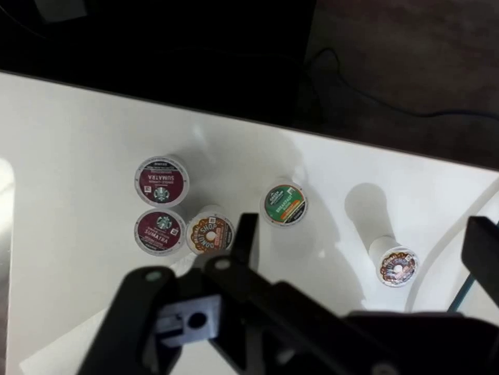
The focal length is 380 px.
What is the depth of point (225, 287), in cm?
10.5
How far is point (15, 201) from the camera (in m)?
0.389
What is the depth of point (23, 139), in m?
0.374
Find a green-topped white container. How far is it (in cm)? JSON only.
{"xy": [284, 204], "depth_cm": 38.4}
